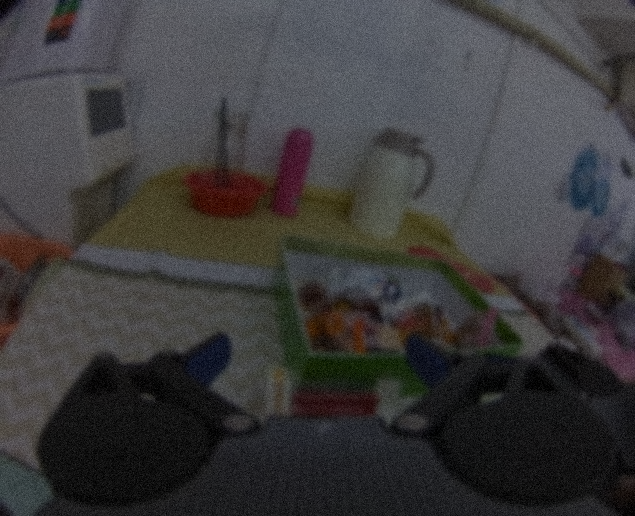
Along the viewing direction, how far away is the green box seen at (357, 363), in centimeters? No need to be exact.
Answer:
22 centimetres.
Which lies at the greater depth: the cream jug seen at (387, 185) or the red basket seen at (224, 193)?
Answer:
The cream jug.
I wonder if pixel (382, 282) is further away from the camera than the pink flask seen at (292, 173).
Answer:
No.
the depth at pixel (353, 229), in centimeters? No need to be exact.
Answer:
70 centimetres.
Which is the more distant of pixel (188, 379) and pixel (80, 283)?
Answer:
Pixel (80, 283).
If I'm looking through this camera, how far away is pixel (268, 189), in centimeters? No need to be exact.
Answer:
70 centimetres.
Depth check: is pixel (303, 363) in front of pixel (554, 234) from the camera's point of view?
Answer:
Yes.
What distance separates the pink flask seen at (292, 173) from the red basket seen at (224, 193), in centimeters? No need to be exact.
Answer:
17 centimetres.
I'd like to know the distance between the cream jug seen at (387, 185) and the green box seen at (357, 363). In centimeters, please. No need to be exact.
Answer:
51 centimetres.
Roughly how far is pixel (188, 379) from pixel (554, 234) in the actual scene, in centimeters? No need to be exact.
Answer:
140 centimetres.
